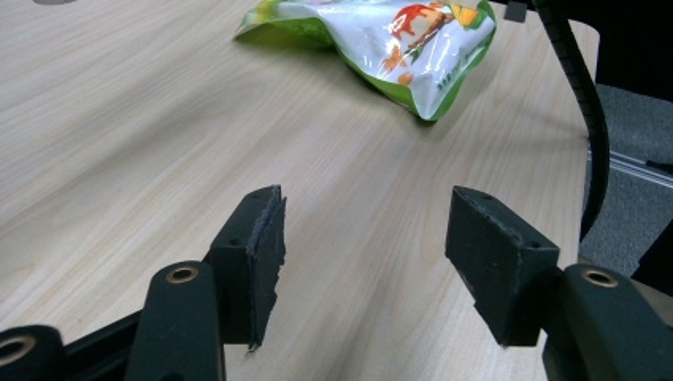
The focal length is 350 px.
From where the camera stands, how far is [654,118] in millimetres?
1269

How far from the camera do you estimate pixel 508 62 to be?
0.303 m

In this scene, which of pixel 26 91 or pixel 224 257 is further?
pixel 26 91

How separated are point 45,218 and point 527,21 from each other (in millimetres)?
441

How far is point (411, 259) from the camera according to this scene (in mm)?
177

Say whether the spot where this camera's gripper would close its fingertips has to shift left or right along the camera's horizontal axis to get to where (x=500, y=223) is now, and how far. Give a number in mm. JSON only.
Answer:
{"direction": "right", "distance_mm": 29}

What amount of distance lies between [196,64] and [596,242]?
1072 millimetres

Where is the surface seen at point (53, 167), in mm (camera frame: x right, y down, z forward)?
(-174, -14, 209)

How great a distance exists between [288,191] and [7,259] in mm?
143

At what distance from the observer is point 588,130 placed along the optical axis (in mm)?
243

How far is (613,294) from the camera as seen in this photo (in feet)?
0.206

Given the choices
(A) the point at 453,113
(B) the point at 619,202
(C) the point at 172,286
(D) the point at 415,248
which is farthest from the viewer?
(B) the point at 619,202

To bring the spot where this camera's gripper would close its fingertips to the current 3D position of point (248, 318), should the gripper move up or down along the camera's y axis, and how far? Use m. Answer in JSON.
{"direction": "down", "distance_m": 0.020}

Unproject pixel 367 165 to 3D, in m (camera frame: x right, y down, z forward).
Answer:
(0.019, -0.016, 0.218)

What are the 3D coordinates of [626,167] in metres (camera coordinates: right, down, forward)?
(0.936, -0.075, 1.104)

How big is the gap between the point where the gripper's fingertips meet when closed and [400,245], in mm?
76

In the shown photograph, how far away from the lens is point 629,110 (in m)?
1.295

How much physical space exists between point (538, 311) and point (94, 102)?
0.975 feet

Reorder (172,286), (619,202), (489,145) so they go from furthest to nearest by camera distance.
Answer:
1. (619,202)
2. (489,145)
3. (172,286)

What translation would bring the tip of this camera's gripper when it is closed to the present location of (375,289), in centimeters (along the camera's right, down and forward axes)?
(0.9, 4.0, 5.3)

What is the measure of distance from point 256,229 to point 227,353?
0.095 meters

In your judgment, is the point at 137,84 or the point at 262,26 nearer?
the point at 137,84

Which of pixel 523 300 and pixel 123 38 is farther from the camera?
pixel 123 38

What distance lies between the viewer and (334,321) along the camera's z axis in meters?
0.156

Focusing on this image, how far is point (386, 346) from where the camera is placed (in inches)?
5.90

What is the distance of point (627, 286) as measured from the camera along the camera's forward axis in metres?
0.065

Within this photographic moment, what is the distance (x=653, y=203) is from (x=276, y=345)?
129.3 centimetres
